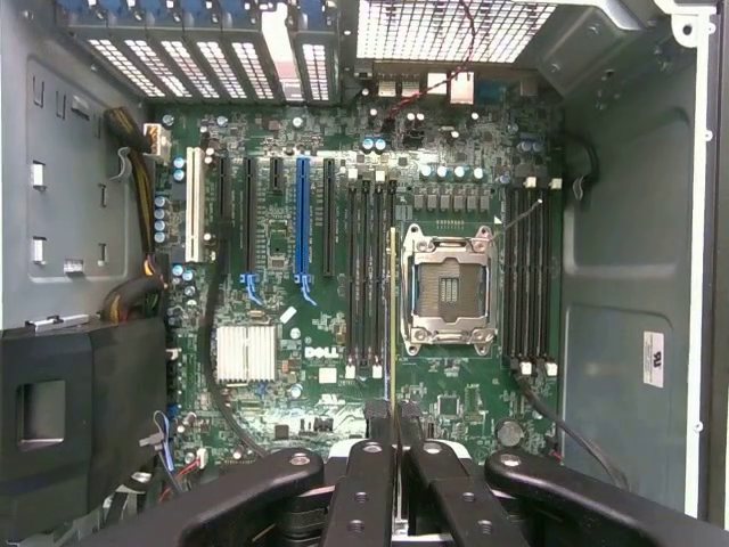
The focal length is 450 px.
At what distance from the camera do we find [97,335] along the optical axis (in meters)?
0.243

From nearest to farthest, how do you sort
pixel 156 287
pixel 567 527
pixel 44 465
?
pixel 567 527 < pixel 44 465 < pixel 156 287

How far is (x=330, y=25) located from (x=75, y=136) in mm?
161

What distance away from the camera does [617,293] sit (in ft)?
0.963

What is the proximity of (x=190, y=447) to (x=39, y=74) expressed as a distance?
27.2 centimetres

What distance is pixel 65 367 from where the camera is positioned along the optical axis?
224 millimetres

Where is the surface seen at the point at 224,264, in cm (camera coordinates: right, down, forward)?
(-10.8, -1.1, 34.8)

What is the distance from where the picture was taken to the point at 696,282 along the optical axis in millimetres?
214

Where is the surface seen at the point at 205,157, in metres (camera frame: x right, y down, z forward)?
(-0.122, -0.094, 0.347)

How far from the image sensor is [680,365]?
0.765 feet

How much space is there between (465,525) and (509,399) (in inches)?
12.30

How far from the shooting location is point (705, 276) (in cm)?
21.3

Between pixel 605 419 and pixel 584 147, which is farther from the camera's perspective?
pixel 584 147

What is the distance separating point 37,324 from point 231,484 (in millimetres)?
196

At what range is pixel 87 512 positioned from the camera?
9.40 inches

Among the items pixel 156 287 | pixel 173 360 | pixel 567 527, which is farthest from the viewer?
pixel 173 360

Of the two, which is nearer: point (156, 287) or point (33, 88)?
point (33, 88)

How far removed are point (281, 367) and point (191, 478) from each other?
0.370ft

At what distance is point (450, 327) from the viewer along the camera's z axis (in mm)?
355

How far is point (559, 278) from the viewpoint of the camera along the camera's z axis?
36.3 cm

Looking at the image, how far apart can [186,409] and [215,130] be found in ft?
0.729

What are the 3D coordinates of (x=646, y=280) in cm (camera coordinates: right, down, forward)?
(16.9, 0.1, 26.5)
